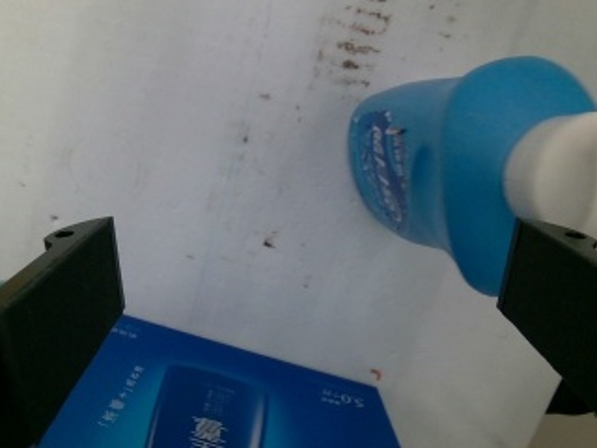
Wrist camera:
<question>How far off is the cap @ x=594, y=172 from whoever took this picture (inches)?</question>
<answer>Approximately 3.8 inches.</answer>
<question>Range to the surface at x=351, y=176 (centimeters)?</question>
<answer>Approximately 28.7 centimeters.</answer>
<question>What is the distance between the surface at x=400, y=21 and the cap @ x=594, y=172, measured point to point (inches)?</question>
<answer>Approximately 8.4 inches.</answer>
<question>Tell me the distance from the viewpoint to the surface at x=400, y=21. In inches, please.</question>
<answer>Approximately 10.7 inches.</answer>
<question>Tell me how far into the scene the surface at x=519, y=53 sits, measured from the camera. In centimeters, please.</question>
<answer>Approximately 28.1 centimeters.</answer>
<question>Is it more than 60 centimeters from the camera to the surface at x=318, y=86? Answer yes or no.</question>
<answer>No.</answer>
